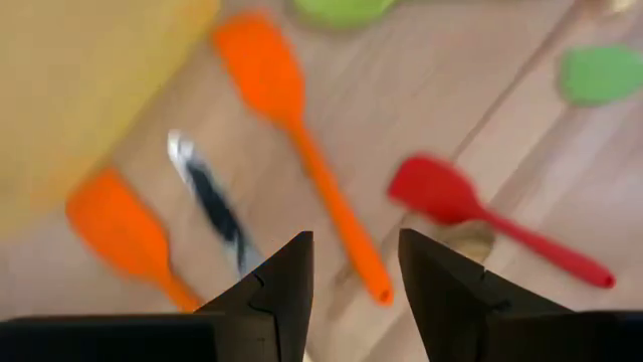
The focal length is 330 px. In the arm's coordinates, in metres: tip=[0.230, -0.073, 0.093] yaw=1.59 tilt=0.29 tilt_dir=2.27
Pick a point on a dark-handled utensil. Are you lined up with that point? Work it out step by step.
Dark-handled utensil: pixel (210, 201)
Spot straight below the gripper: (304, 189)
Error right in the picture ~ -0.057 m
Error up in the picture ~ -0.005 m
Picture right, in the arm's axes = (cos(yaw), sin(yaw)) = (cos(1.59), sin(1.59)) = (-0.019, 1.000)
Picture up, in the arm's axes = (-sin(yaw), cos(yaw)) = (-1.000, -0.019)
Move = error right * picture right + error up * picture up = -0.057 * (-0.019, 1.000) + (-0.005) * (-1.000, -0.019) = (0.006, -0.057) m
Target = tip + move = (0.230, -0.073) + (0.006, -0.057) = (0.236, -0.130) m
Length of the move = sqrt(0.006**2 + (-0.057)**2) = 0.057 m
Lined up (within 0.02 m)? 0.057 >= 0.02, so no
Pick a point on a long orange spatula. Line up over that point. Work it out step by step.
Long orange spatula: pixel (291, 131)
Spot straight below the gripper: (304, 189)
Error right in the picture ~ -0.007 m
Error up in the picture ~ 0.036 m
Picture right, in the arm's axes = (cos(yaw), sin(yaw)) = (cos(1.59), sin(1.59)) = (-0.019, 1.000)
Picture up, in the arm's axes = (-sin(yaw), cos(yaw)) = (-1.000, -0.019)
Move = error right * picture right + error up * picture up = -0.007 * (-0.019, 1.000) + 0.036 * (-1.000, -0.019) = (-0.036, -0.008) m
Target = tip + move = (0.230, -0.073) + (-0.036, -0.008) = (0.194, -0.081) m
Length of the move = sqrt((-0.036)**2 + (-0.008)**2) = 0.037 m
Lined up before the move (within 0.02 m)? 0.037 >= 0.02, so no
